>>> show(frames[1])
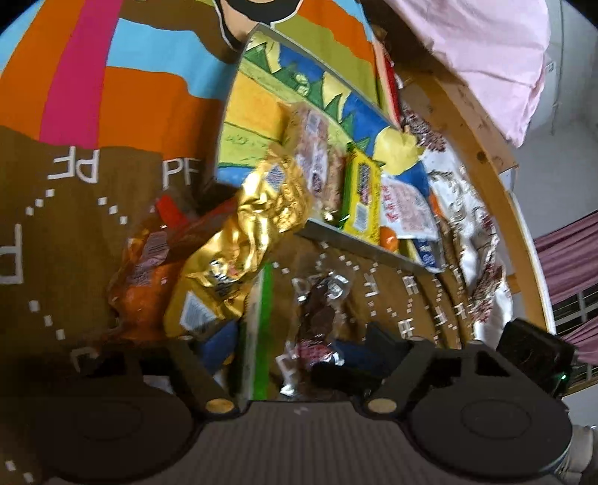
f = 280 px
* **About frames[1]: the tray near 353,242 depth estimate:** 10 inches
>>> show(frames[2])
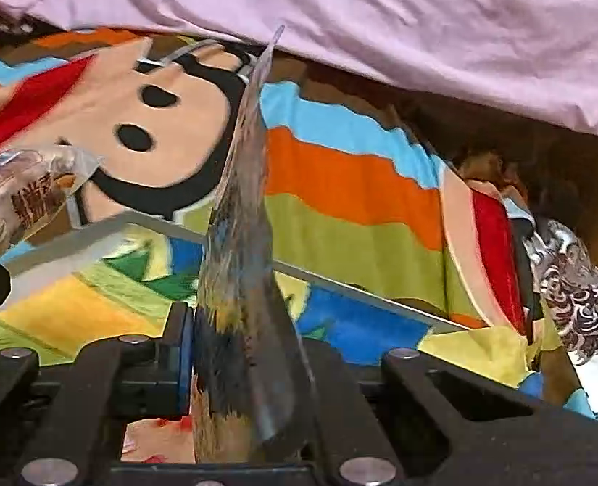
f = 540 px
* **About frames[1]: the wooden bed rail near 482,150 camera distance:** 21 inches
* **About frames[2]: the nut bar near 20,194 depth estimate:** 8 inches
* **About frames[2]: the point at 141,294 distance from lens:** 16 inches
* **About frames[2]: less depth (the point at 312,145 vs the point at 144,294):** the point at 144,294
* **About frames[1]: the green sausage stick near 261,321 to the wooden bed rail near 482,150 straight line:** 26 inches
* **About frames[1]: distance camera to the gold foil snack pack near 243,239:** 6 inches
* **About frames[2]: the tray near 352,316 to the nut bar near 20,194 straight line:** 10 inches
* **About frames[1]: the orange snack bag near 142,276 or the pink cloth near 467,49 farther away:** the pink cloth
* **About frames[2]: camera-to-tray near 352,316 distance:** 16 inches
